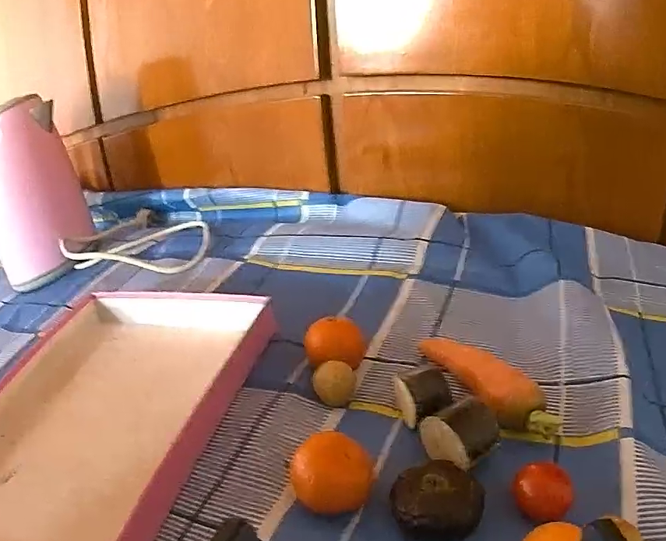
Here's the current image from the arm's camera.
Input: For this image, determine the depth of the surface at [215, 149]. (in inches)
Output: Close to 23.9 in.
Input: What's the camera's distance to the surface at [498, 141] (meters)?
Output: The depth is 0.478 m.
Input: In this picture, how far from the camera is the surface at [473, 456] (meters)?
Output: About 0.209 m.
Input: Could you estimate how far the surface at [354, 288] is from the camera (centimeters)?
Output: That's 40.6 cm.
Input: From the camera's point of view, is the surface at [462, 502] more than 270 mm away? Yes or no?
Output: no
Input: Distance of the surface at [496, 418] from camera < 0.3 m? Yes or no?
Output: yes
